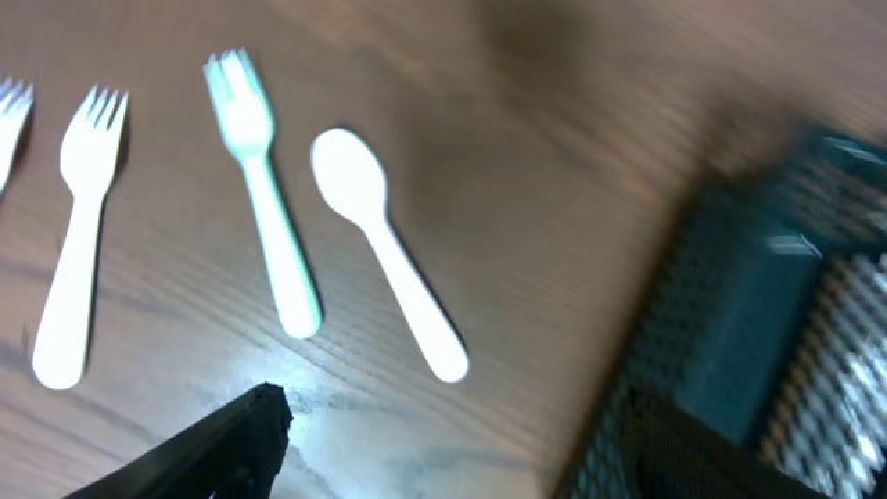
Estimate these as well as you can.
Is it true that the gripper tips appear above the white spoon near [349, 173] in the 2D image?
no
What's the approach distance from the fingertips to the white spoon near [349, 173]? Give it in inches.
7.2
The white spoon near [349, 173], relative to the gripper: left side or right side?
left
